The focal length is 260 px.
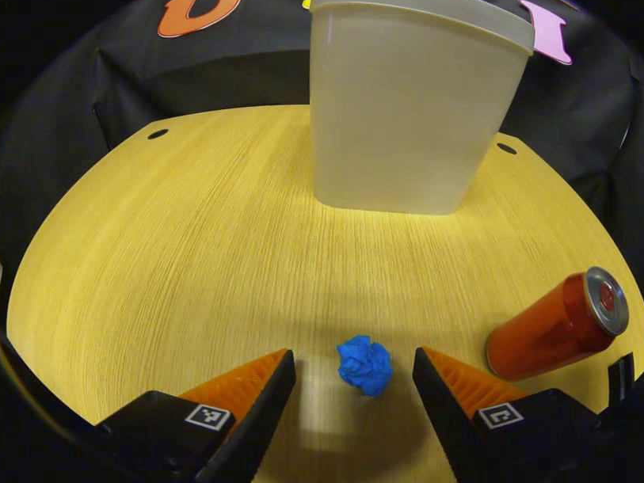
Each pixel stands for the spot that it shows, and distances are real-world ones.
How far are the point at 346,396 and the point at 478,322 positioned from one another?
133 millimetres

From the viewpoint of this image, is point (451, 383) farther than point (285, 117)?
No

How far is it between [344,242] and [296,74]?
70.8cm

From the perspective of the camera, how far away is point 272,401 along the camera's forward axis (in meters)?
0.097

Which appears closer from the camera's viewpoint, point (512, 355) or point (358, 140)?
point (512, 355)

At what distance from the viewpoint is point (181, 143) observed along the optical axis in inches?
16.97

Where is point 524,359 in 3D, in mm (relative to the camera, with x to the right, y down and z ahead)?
(137, 93, 116)

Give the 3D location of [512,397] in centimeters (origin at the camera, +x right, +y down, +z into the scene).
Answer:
(8.0, 7.8, 6.6)

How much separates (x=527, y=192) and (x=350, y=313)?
1.348ft

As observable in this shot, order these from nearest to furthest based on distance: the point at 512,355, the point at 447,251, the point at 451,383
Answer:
the point at 451,383
the point at 512,355
the point at 447,251

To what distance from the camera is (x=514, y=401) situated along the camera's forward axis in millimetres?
57

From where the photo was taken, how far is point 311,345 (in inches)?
6.86

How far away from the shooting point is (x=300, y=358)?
0.550 feet

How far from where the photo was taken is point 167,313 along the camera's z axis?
0.187 m

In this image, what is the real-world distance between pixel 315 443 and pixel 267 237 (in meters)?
0.210

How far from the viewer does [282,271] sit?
0.221 metres

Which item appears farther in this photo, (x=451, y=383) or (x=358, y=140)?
(x=358, y=140)

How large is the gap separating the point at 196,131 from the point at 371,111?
0.461 metres

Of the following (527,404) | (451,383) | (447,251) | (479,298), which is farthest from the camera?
(447,251)

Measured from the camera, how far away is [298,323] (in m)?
0.187

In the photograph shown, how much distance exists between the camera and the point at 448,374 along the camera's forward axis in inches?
3.94

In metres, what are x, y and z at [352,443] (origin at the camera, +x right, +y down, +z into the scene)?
(0.013, 0.155, 0.120)

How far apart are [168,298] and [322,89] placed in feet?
0.814
